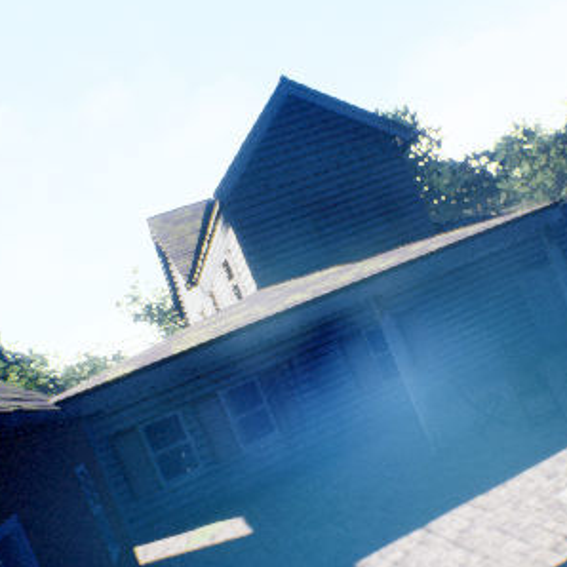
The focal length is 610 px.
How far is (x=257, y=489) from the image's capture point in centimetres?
1432

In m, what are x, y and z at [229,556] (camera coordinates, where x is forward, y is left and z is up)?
(9.94, 0.90, -4.60)

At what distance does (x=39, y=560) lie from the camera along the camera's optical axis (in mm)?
5554

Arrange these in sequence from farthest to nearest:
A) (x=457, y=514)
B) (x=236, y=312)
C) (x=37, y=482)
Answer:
(x=236, y=312) > (x=457, y=514) > (x=37, y=482)

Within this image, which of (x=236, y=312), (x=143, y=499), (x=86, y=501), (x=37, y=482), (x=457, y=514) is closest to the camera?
(x=37, y=482)

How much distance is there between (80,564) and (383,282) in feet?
21.2

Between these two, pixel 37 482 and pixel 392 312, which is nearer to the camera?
pixel 37 482

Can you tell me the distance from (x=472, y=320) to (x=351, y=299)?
7.21 meters

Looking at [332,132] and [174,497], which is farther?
[332,132]

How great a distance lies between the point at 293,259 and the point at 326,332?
204 centimetres

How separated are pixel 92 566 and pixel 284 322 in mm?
4639

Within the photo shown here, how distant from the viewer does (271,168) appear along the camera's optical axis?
16154 mm

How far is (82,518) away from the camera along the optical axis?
8.31m

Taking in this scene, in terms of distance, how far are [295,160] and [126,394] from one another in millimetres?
8847

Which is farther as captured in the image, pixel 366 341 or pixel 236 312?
pixel 366 341

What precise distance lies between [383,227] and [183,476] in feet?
26.9

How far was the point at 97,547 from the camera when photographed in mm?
8477

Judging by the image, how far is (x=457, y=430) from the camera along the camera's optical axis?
11842 mm

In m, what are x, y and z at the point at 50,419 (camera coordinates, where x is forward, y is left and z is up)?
(6.61, 2.49, -1.48)

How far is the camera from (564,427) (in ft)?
30.3

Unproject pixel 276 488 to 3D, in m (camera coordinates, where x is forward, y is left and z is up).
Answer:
(13.64, 0.14, -4.71)

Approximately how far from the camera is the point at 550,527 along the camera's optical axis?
19.9 feet

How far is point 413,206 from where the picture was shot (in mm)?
16765
